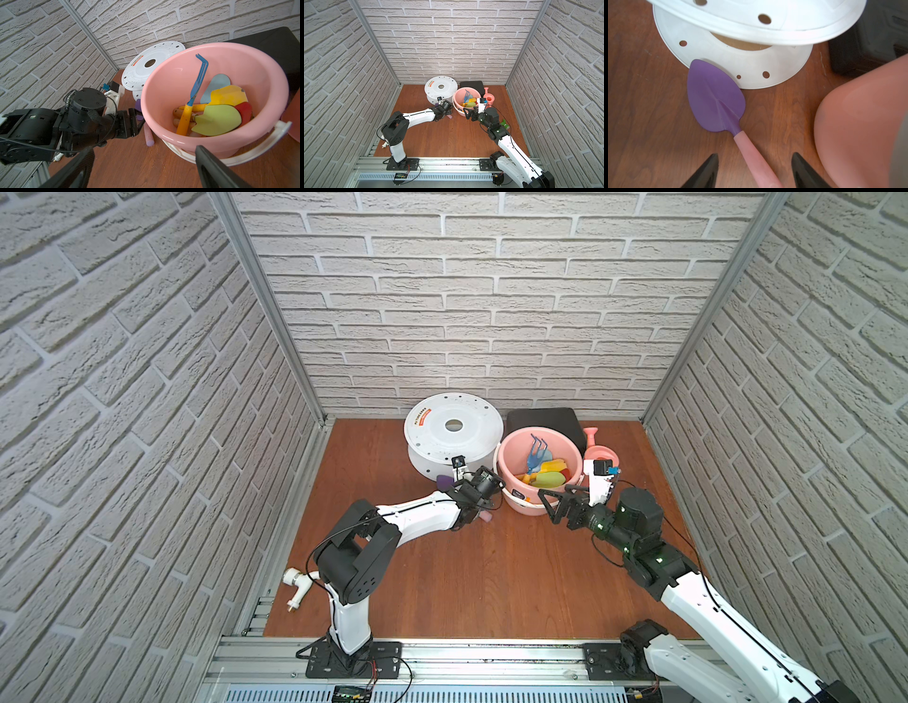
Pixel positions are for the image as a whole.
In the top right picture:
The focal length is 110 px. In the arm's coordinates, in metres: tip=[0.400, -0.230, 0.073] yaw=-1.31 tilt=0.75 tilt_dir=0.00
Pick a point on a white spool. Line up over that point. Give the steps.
White spool: pixel (745, 65)
Spot straight below the gripper: (746, 146)
Offset right in the image ≈ -0.002 m
Offset up in the image ≈ 0.120 m
Image right, in the arm's axes = (cos(yaw), sin(yaw)) = (cos(-1.31), sin(-1.31)) = (0.258, -0.966)
Image up, in the arm's axes = (-sin(yaw), cos(yaw)) = (0.966, 0.258)
Move = offset right × image right + offset up × image up = -0.002 × (0.258, -0.966) + 0.120 × (0.966, 0.258) = (0.115, 0.033) m
Target = tip + move = (0.400, -0.230) + (0.115, 0.033) = (0.515, -0.197) m
Distance to move = √(0.115² + 0.033²) = 0.120 m
Lined up before the move (within 0.02 m)? 0.120 ≥ 0.02, so no
